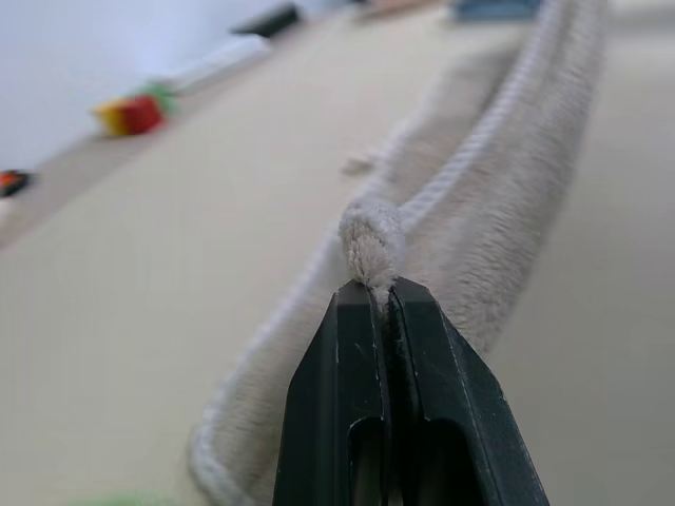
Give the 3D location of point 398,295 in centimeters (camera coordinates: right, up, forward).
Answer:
(1.2, -0.8, 8.1)

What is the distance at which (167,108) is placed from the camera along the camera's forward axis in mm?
574

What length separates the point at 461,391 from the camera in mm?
61

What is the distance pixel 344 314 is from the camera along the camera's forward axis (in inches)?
2.96

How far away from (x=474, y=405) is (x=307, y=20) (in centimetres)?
98.1

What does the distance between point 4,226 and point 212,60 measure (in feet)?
1.357

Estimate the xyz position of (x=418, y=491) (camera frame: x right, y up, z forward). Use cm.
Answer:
(1.2, -3.6, 6.1)

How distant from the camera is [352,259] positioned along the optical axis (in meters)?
0.090

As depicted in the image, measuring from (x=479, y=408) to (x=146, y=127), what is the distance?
0.590m

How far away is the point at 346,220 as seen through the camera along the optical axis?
0.101 meters

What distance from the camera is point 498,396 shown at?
0.206 feet

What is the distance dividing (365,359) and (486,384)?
0.019 meters

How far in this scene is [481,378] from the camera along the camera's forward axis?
0.065 metres

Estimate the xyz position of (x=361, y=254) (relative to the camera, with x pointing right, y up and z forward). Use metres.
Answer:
(0.005, 0.000, 0.089)

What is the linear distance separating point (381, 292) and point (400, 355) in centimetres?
2.1

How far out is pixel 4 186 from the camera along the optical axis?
1.618 ft

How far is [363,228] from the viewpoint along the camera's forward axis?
9.7 centimetres

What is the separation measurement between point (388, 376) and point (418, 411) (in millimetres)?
13
